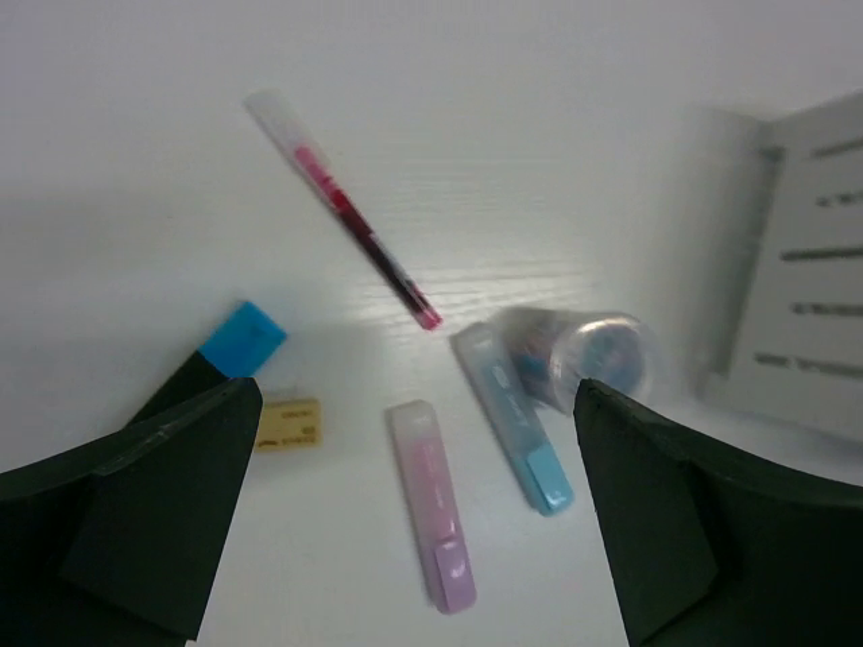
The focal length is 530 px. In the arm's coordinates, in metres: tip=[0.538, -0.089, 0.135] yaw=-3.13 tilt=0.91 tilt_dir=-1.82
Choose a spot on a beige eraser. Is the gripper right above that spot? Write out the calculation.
Beige eraser: at (289, 425)
Spot straight below the gripper: (349, 358)
Offset right in the image ≈ -0.030 m
Offset up in the image ≈ -0.031 m
Image right, in the arm's axes = (cos(yaw), sin(yaw)) = (cos(-3.13), sin(-3.13)) = (-1.000, -0.012)
Image up, in the arm's axes = (-sin(yaw), cos(yaw)) = (0.012, -1.000)
Move = offset right * image right + offset up * image up = -0.030 * (-1.000, -0.012) + (-0.031) * (0.012, -1.000) = (0.030, 0.031) m
Goal = tip + move = (0.538, -0.089) + (0.030, 0.031) = (0.568, -0.058) m
Length of the move = sqrt(0.030^2 + 0.031^2) = 0.043 m
Lined up (within 0.02 m)? 0.043 >= 0.02, so no
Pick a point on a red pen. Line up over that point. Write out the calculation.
Red pen: at (271, 111)
Spot straight below the gripper: (349, 358)
Offset right in the image ≈ -0.036 m
Offset up in the image ≈ 0.119 m
Image right, in the arm's axes = (cos(yaw), sin(yaw)) = (cos(-3.13), sin(-3.13)) = (-1.000, -0.012)
Image up, in the arm's axes = (-sin(yaw), cos(yaw)) = (0.012, -1.000)
Move = offset right * image right + offset up * image up = -0.036 * (-1.000, -0.012) + 0.119 * (0.012, -1.000) = (0.037, -0.119) m
Goal = tip + move = (0.538, -0.089) + (0.037, -0.119) = (0.575, -0.208) m
Length of the move = sqrt(0.037^2 + (-0.119)^2) = 0.125 m
Lined up already (within 0.02 m)? 0.125 >= 0.02, so no
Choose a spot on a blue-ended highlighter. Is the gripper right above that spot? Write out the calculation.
Blue-ended highlighter: at (480, 349)
Spot straight below the gripper: (349, 358)
Offset right in the image ≈ 0.070 m
Offset up in the image ≈ 0.002 m
Image right, in the arm's axes = (cos(yaw), sin(yaw)) = (cos(-3.13), sin(-3.13)) = (-1.000, -0.012)
Image up, in the arm's axes = (-sin(yaw), cos(yaw)) = (0.012, -1.000)
Move = offset right * image right + offset up * image up = 0.070 * (-1.000, -0.012) + 0.002 * (0.012, -1.000) = (-0.070, -0.003) m
Goal = tip + move = (0.538, -0.089) + (-0.070, -0.003) = (0.468, -0.092) m
Length of the move = sqrt((-0.070)^2 + (-0.003)^2) = 0.070 m
Lined up (within 0.02 m)? 0.070 >= 0.02, so no
